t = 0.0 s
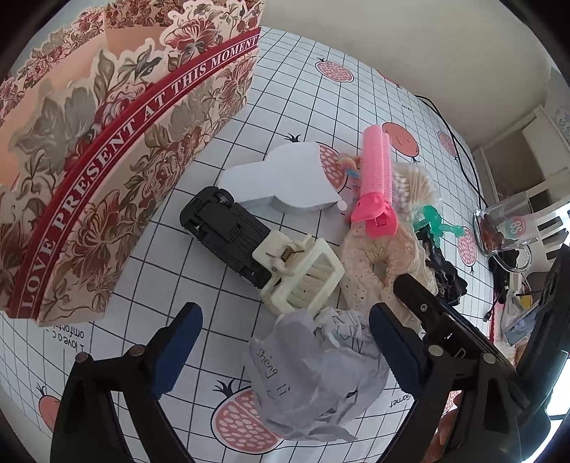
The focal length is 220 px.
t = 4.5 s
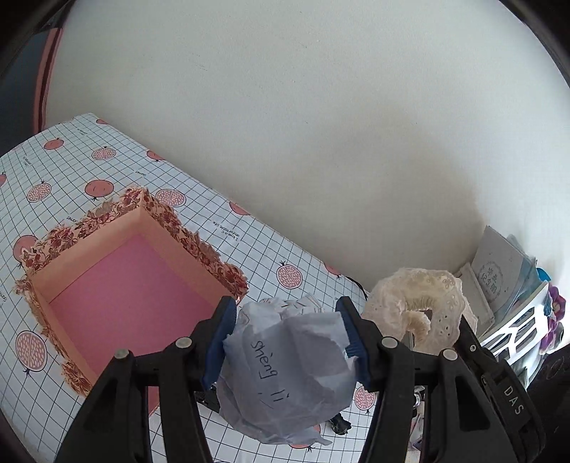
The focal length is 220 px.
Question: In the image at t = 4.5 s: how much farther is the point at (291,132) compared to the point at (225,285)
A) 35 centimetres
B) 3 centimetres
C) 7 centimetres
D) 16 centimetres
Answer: D

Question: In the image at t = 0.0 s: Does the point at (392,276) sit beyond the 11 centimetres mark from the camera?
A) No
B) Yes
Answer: B

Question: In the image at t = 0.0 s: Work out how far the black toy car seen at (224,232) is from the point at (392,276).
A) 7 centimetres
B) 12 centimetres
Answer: B

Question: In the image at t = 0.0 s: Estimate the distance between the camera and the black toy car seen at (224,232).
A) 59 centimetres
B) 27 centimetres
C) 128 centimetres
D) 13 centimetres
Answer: D

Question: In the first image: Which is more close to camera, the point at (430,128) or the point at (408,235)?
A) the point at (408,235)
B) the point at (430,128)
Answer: A

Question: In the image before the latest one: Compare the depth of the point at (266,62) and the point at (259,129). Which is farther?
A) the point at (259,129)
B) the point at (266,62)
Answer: B

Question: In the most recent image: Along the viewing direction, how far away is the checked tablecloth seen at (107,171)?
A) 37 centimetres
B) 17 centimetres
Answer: A

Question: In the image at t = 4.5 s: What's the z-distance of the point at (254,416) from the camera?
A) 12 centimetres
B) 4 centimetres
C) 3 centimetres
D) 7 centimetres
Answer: D

